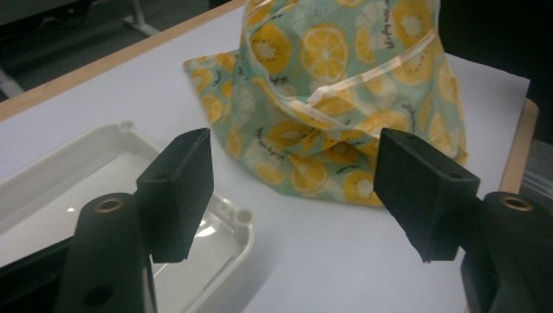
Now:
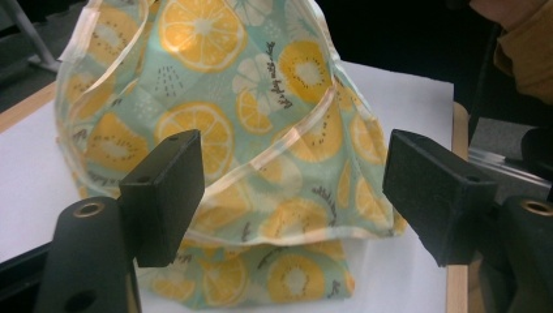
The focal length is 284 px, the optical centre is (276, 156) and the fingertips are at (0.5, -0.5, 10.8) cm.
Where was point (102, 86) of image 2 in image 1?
[267, 5]
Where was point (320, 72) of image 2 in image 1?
[421, 26]
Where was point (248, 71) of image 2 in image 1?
[369, 12]
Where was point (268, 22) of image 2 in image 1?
out of view
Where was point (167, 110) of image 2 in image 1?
[312, 26]
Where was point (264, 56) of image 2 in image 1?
[383, 3]
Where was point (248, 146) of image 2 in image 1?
[356, 69]
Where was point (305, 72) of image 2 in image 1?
[409, 24]
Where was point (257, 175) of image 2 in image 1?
[364, 86]
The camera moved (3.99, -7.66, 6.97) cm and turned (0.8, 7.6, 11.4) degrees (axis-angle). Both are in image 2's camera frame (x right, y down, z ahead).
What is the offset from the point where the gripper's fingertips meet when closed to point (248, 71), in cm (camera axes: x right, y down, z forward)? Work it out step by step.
Match in image 1: (369, 12)
Lens distortion: small
With the camera's turn undone = (369, 12) rotated by (-0.8, -7.6, -11.4) degrees = (300, 9)
Shift in y = 9 - 71 = -62 px
Pixels from centre = 9 - 156 = -147 px
Depth = (focal length * move down - pixels from centre * move ahead) / shift = (284 * (-7.66) - (-147) * 6.97) / (-62) = (-2175.44 - (-1024.59)) / (-62) = -1150.85 / (-62) = 18.6 cm
Right of the camera = (x - centre x) * depth / focal length = (248 - 276) * 18.6 / 284 = -1.8 cm
Down from the camera = (y - centre y) * depth / focal length = (71 - 156) * 18.6 / 284 = -5.6 cm
From the fingertips = (right, down, depth) - fingertips = (-1.8, -5.6, 18.6) - (0.5, -0.5, 10.8) = (-2.3, -5.1, 7.8) cm
Between the fingers? no
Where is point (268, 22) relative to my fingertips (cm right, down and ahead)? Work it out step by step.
Match in image 1: out of view, so can't triangulate
Estimated depth ≈ 18.8 cm
Right of the camera = (x - centre x) * depth / focal length = (268 - 276) * 18.8 / 284 = -0.5 cm
Down from the camera = (y - centre y) * depth / focal length = (22 - 156) * 18.8 / 284 = -8.9 cm
From the fingertips = (right, down, depth) - fingertips = (-0.5, -8.9, 18.8) - (0.5, -0.5, 10.8) = (-1.0, -8.4, 8.0) cm
Between the fingers? no
